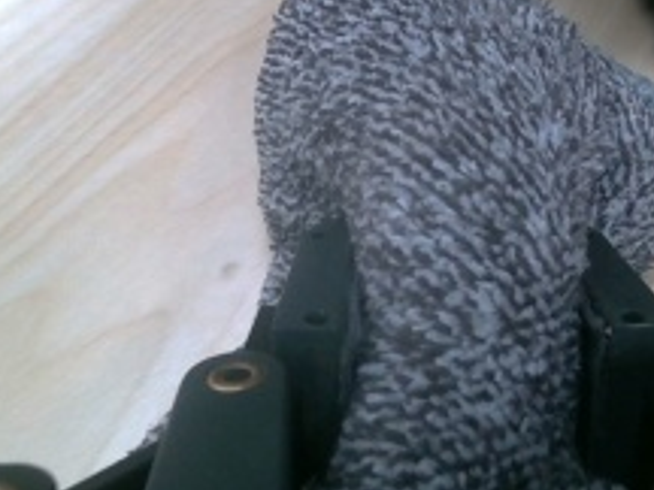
Query: Find out if pixel <428, 222> is farther than 4 in from the camera
Result: No.
Query: Out of pixel <161, 116> and pixel <364, 322>, which one is the farther away?
Result: Pixel <161, 116>.
Query: Can you tell if pixel <498, 4> is more than 2.2 in away from the camera?
Result: Yes.
Query: What distance is pixel <131, 71> from the camera at (inches)?
Result: 5.9 in.
Query: Distance of pixel <564, 431> from the lens (inches)?
Result: 2.8 in.
